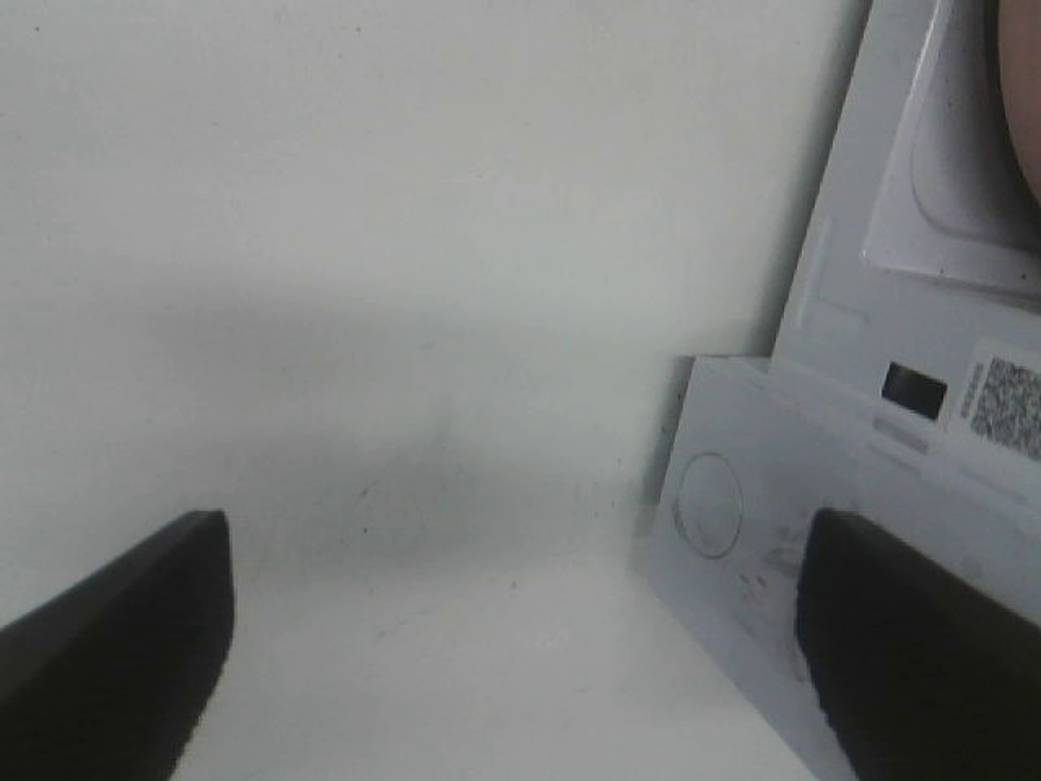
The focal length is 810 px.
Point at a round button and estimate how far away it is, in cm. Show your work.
Pixel: (706, 508)
Endpoints: (708, 454), (708, 557)
Apparent size = 557 - 454 = 103 px
Physical size: about 3.6 cm
Distance = focal length * physical size / apparent size = 810 * 3.6 / 103 = 28.3 cm
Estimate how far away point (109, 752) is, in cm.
8.6
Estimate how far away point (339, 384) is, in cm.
27.5
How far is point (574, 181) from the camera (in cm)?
28.4
